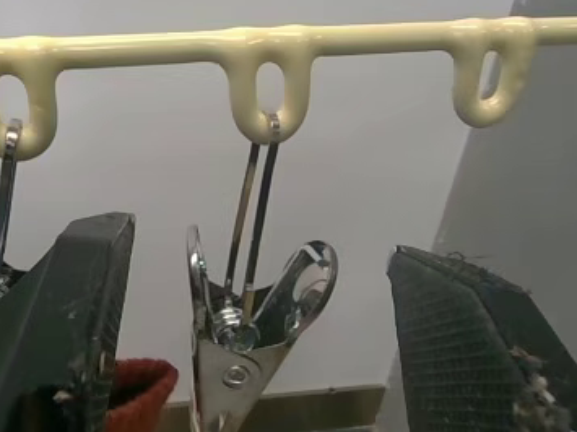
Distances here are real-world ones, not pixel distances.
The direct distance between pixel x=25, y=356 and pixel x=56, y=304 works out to 8 millimetres.
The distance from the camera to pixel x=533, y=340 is 77 millimetres.
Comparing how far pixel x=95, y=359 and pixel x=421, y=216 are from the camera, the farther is pixel x=421, y=216.
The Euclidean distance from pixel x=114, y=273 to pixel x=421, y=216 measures 718 millimetres.
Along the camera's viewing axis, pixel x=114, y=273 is 80 millimetres out.
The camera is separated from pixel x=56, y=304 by 71 millimetres.
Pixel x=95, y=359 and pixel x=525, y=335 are 49 millimetres apart.
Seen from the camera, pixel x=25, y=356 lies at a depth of 64 millimetres.
